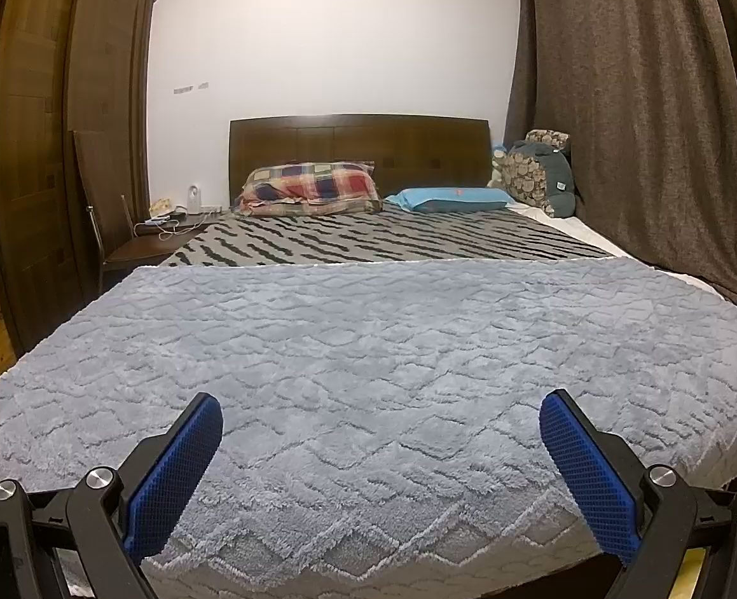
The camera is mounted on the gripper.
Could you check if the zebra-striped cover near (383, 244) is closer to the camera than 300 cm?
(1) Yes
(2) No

1

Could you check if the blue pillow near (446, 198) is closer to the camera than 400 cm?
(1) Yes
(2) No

1

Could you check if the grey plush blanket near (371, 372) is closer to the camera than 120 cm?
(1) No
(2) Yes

2

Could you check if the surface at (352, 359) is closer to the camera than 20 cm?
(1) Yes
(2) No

2

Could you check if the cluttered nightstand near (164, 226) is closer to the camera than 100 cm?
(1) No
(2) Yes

1

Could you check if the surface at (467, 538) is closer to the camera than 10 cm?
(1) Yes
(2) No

2

